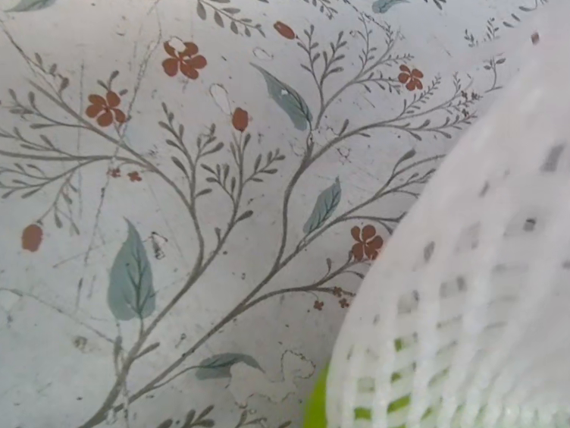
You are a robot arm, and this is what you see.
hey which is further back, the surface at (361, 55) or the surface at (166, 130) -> the surface at (361, 55)
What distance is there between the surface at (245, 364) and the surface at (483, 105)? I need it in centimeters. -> 16.9 cm
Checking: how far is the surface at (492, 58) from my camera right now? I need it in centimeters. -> 26.6 cm
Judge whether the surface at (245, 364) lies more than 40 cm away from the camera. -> no
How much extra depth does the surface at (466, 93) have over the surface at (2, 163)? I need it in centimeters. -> 7.0 cm
